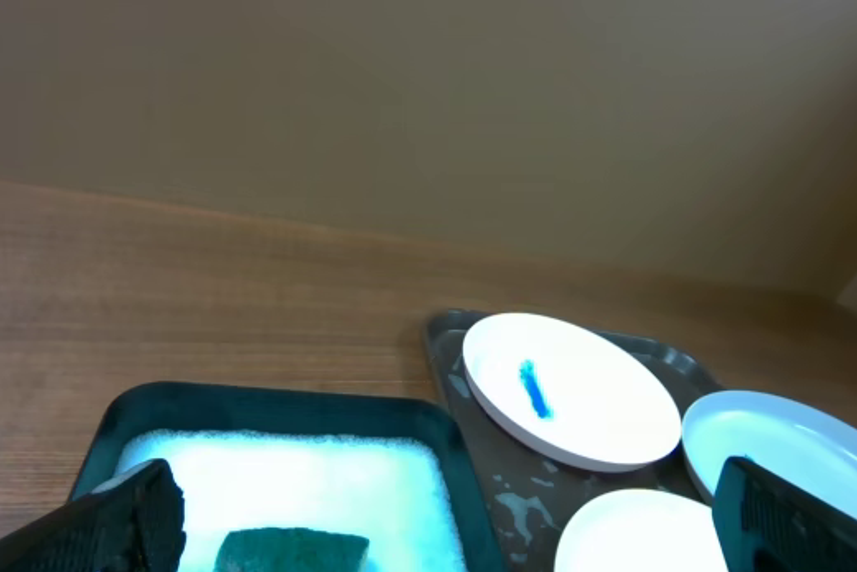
If a tool sits on the right side of the sponge in the camera's view and pushes it sideways, will the sponge move away from the gripper? Answer: yes
To close the horizontal gap between the sponge and the gripper by moving only the gripper, should it be shifted right or left? Answer: left
